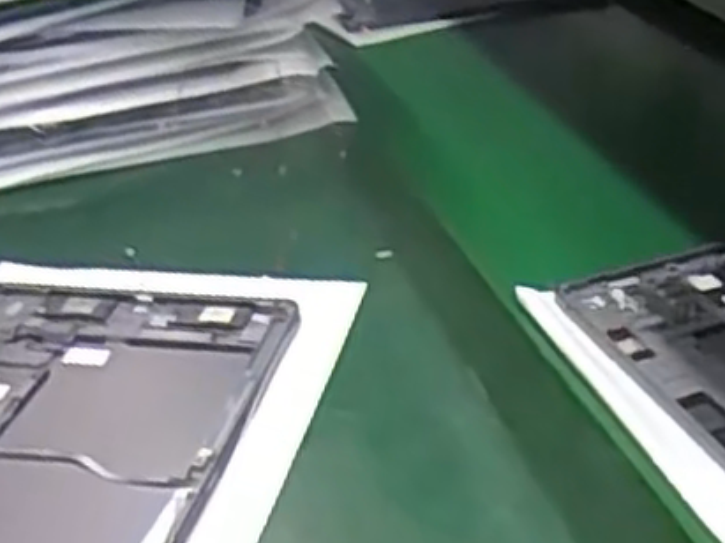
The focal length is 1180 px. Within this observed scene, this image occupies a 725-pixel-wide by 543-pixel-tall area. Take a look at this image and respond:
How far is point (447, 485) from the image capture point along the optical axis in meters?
0.48

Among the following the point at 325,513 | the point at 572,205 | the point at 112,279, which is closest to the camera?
the point at 325,513

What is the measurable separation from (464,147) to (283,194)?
0.441ft

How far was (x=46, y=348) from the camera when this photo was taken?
0.59m

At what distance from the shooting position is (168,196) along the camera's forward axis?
0.76 m

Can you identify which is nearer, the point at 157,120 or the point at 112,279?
the point at 112,279

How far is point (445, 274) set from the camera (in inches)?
24.80

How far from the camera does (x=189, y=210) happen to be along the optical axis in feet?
2.48

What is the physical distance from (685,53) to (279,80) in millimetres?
374

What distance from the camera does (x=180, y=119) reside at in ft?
2.49

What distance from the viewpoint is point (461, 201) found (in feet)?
2.36

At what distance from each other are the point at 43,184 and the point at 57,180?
1.0 centimetres

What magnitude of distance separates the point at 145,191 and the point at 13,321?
0.17m

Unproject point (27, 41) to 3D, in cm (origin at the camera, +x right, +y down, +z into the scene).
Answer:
(-19.9, -13.8, 71.6)

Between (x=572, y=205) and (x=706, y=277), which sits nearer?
(x=706, y=277)

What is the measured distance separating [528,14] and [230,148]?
379 millimetres

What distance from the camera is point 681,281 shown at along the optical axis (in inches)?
23.81

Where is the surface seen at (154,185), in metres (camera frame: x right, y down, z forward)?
(-0.131, -0.055, 0.762)

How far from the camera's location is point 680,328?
0.57 metres

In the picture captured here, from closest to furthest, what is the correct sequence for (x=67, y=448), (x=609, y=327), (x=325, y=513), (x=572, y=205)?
(x=325, y=513)
(x=67, y=448)
(x=609, y=327)
(x=572, y=205)

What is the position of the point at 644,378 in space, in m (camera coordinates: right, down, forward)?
(0.130, 0.049, 0.537)

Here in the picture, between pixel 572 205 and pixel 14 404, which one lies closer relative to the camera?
pixel 14 404

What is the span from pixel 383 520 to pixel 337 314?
6.46 inches
